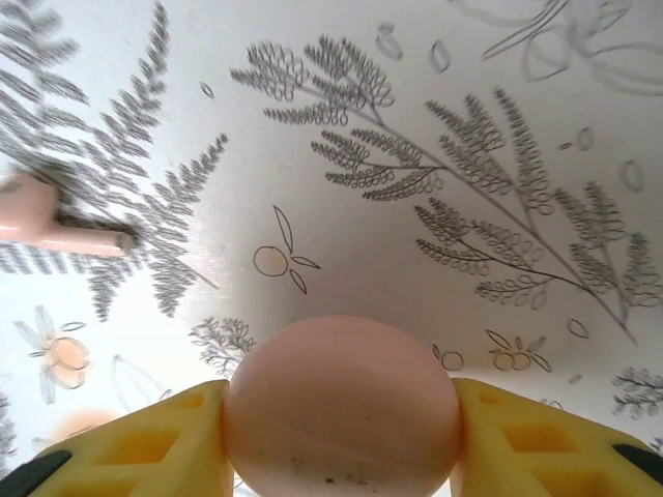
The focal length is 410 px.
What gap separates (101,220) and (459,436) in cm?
9.5

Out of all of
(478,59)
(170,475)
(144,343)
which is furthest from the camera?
(144,343)

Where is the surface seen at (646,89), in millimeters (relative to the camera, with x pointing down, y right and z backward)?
(-31, 62, -79)

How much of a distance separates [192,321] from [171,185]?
36 millimetres

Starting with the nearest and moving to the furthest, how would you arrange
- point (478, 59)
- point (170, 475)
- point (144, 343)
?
point (170, 475) → point (478, 59) → point (144, 343)

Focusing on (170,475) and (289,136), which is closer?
(170,475)

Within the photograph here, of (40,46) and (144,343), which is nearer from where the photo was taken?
(40,46)

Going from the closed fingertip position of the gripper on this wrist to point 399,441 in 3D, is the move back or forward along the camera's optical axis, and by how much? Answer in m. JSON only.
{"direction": "back", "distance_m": 0.020}

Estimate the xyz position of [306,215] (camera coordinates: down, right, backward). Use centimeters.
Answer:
(-0.7, -0.7, -9.4)

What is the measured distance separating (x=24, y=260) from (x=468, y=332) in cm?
11.6

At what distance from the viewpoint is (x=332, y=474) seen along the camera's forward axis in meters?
0.08

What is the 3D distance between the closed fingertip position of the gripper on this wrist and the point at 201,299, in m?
0.04

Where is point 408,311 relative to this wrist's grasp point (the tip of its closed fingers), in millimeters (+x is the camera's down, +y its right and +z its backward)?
(-20, 17, -6)

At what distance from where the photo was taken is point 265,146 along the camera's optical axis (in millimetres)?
90

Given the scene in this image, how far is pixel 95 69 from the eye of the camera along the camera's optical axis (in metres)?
0.09

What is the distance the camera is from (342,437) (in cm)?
7.4

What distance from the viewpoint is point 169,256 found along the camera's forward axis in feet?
0.33

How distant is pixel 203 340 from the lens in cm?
10.8

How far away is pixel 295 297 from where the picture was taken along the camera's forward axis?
0.10m

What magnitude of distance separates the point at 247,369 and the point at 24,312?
0.246ft

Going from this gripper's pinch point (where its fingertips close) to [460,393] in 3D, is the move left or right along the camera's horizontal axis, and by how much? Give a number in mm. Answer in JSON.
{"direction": "right", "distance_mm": 25}

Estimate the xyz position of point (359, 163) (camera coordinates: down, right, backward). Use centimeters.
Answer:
(-1.9, 0.6, -8.9)

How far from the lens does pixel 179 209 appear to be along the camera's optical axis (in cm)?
9.6

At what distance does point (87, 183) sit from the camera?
0.10 meters

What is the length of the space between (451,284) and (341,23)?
0.202 feet

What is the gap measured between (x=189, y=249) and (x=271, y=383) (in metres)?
0.04

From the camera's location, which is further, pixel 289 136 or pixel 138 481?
pixel 289 136
